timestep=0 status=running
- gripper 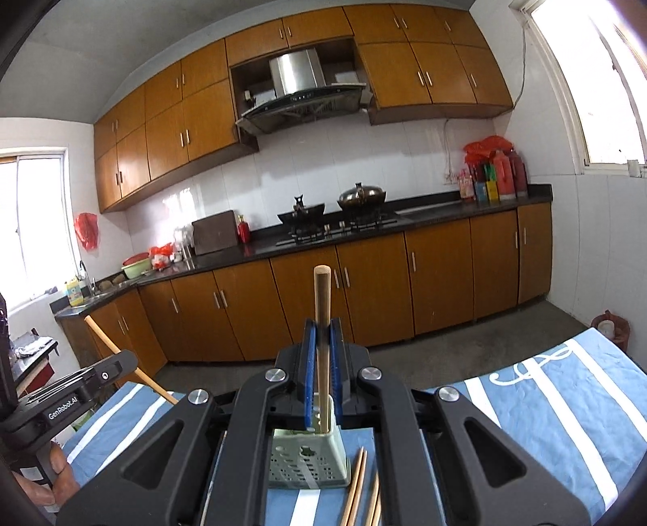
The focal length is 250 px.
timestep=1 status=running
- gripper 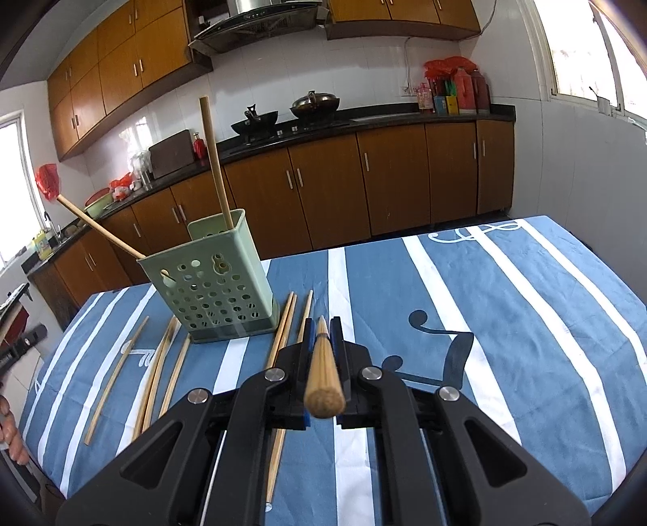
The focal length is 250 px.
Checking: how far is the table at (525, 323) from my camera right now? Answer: roughly 0.21 m
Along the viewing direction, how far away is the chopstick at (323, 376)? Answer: roughly 0.07 m
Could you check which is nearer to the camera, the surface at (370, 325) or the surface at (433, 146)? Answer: the surface at (370, 325)
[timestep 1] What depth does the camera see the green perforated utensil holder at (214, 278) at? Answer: roughly 0.25 m
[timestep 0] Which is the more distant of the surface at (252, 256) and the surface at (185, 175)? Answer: the surface at (185, 175)
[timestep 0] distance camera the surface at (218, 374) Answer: roughly 1.51 m
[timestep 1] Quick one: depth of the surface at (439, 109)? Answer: roughly 1.44 m
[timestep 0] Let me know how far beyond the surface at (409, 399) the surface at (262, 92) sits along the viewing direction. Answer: roughly 1.56 m
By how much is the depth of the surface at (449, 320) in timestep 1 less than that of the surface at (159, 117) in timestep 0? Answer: 1.12 m
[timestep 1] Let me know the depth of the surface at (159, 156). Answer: roughly 1.57 m
